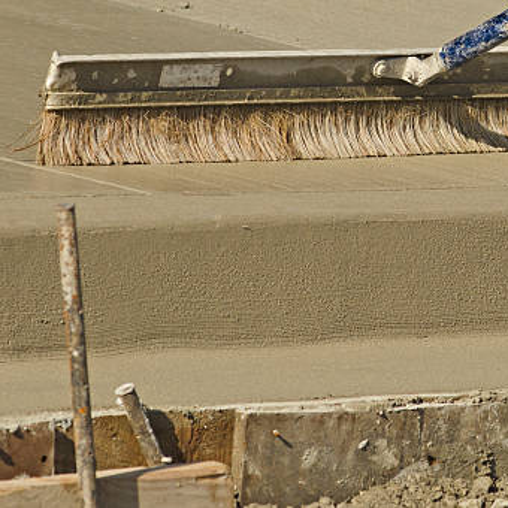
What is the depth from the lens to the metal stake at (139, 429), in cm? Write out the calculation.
Edge pixels: (120, 385), (161, 465)
Real size across the view ~ 17.9 cm
Size in pixels = sqrt((161 - 120)**2 + (465 - 385)**2) = 90 px
Focal length ~ 3140 px
Distance from the camera = focal length * real size / size in pixels = 3140 * 17.9 / 90 = 624.5 cm
